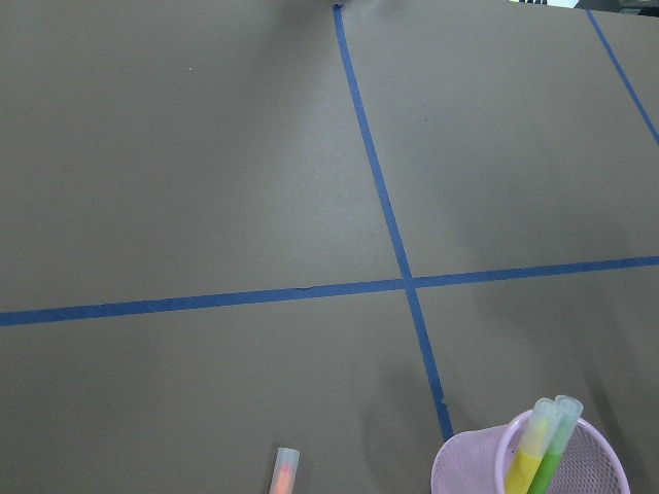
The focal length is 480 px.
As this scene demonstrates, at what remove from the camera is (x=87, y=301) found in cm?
36.0

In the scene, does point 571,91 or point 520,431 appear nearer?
point 520,431

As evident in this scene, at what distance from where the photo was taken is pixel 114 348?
0.35 metres

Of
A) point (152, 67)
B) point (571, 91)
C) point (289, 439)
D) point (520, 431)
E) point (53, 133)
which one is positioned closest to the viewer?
point (520, 431)

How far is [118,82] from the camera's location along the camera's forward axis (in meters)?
0.45

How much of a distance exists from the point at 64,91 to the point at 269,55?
20.4 cm

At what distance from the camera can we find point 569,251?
491 mm

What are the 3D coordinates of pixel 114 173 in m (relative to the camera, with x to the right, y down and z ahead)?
(-0.185, -0.065, 0.411)

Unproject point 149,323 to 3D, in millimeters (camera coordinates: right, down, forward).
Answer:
(-137, 57, 363)

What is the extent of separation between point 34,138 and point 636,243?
0.60 meters

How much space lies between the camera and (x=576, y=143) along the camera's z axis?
566 millimetres

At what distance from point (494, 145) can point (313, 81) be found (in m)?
0.21

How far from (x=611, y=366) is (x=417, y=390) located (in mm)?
197

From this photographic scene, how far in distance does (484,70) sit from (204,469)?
1.733ft

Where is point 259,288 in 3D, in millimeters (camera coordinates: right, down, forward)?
(-58, 33, 396)

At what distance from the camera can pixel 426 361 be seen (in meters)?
0.40

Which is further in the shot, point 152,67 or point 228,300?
point 152,67

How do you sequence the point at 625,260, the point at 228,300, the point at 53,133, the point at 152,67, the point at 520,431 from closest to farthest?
the point at 520,431
the point at 228,300
the point at 53,133
the point at 152,67
the point at 625,260

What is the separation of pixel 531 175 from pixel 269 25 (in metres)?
0.34

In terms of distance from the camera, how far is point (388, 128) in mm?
507

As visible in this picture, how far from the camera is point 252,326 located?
0.38 meters

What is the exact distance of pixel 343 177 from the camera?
465 millimetres

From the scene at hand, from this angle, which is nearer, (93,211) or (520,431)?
(520,431)
